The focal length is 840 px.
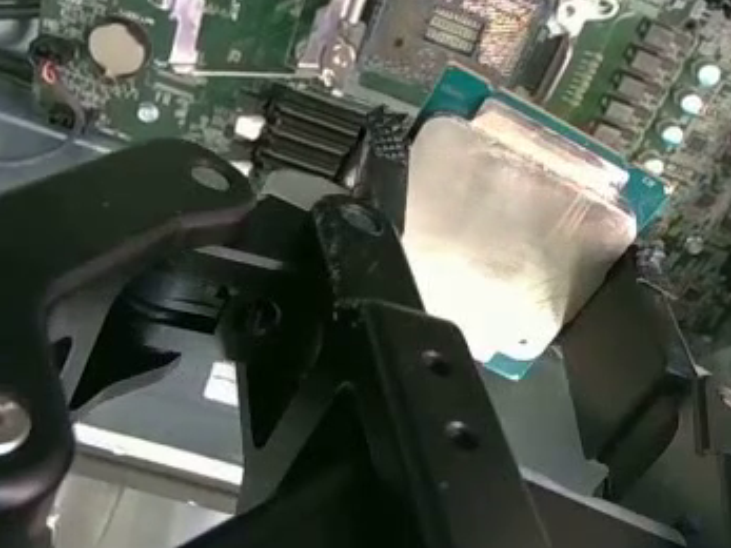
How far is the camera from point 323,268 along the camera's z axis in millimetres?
102

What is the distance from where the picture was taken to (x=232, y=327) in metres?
0.109

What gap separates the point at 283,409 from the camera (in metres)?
0.102

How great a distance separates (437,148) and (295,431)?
0.061 metres

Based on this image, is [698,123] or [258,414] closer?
[258,414]

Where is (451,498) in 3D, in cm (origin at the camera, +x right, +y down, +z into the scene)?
(0.7, 1.9, 6.9)

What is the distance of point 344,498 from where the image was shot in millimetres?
76

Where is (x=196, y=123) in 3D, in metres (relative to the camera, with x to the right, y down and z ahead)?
(-0.065, -0.059, 0.336)

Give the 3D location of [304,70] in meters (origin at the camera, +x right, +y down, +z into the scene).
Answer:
(-0.022, -0.076, 0.314)

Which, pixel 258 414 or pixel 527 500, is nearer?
pixel 527 500

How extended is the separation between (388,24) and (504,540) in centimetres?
25.6

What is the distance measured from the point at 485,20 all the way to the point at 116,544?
28.5cm

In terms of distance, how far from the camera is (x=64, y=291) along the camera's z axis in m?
0.080

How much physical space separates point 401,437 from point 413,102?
256 mm

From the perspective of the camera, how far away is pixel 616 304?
0.139 metres

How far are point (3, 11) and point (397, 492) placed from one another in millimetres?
311

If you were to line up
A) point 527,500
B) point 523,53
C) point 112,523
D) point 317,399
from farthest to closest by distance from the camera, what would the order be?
1. point 112,523
2. point 523,53
3. point 317,399
4. point 527,500

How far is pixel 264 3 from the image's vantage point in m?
0.304

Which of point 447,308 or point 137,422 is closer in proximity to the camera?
point 447,308

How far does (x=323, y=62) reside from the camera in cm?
30.9

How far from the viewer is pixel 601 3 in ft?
0.947

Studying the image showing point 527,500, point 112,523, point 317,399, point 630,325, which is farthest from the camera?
point 112,523

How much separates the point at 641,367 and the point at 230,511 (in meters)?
0.145
